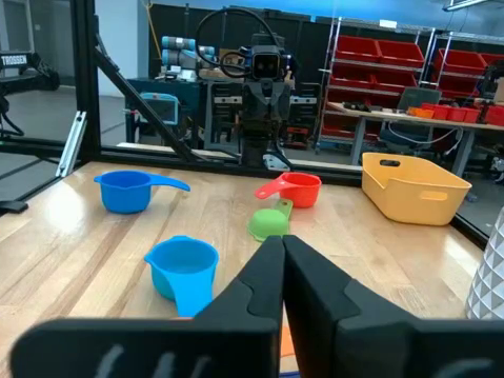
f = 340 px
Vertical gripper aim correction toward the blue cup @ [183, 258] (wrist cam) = down
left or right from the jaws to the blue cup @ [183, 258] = left
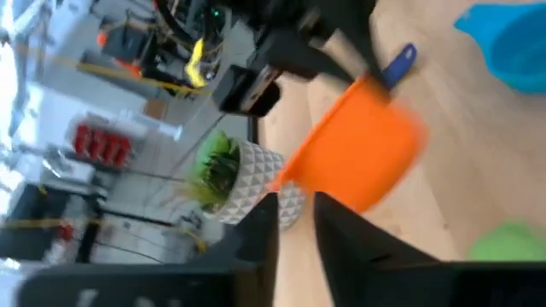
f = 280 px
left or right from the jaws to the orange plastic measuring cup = right
